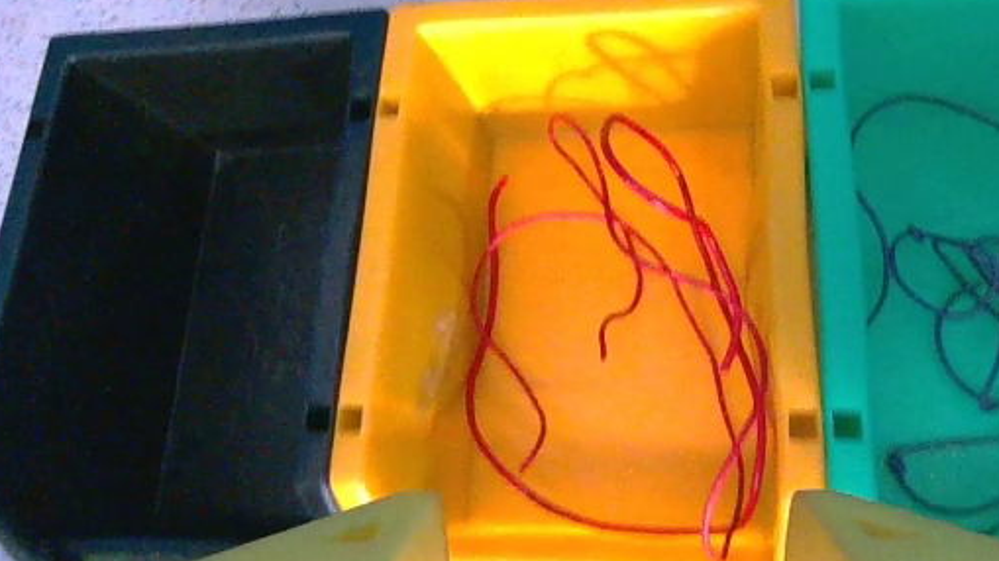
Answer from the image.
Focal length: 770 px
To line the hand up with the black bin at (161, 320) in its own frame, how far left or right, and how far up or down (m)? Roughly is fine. left: 0.17 meters, then down: 0.08 meters
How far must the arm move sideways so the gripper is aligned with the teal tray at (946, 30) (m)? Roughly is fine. right: 0.10 meters
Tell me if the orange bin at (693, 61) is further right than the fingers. yes
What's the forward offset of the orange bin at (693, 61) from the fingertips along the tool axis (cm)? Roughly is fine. 17 centimeters
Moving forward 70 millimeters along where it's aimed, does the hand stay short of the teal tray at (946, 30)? yes
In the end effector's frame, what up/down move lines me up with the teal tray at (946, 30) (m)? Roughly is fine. up: 0.03 meters
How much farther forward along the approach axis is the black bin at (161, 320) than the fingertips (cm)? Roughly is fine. 18 centimeters
